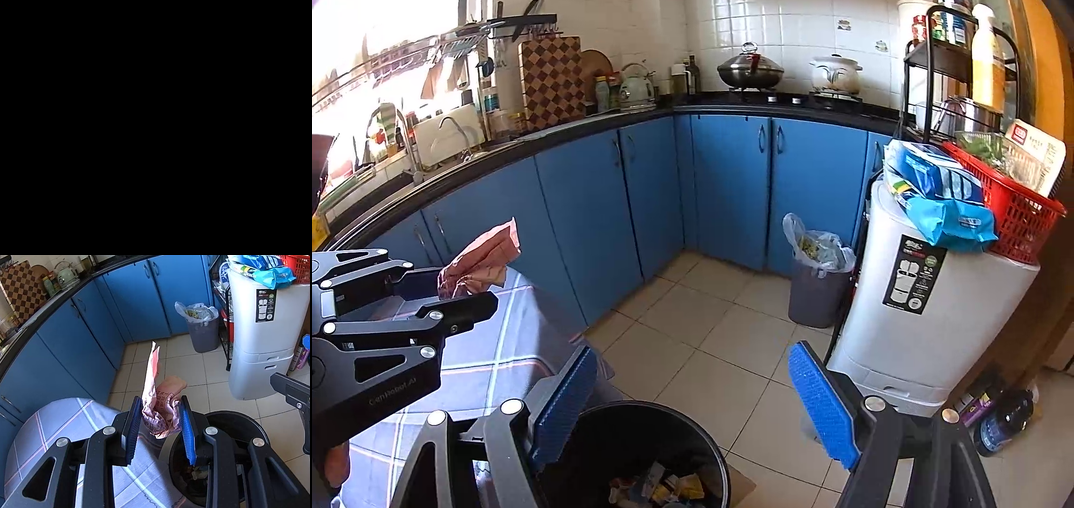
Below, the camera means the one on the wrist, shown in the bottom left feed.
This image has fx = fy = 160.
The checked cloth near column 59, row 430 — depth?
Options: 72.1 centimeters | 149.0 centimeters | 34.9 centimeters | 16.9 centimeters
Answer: 34.9 centimeters
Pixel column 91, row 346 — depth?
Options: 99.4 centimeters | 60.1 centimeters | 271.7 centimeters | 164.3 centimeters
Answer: 99.4 centimeters
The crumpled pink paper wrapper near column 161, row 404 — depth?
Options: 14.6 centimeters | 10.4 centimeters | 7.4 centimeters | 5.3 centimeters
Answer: 10.4 centimeters
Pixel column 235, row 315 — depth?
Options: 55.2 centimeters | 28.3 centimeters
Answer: 55.2 centimeters
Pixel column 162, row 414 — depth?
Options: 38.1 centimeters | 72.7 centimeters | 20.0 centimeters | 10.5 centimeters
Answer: 10.5 centimeters
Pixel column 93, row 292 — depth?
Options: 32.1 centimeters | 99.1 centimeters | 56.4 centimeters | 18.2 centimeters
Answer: 99.1 centimeters
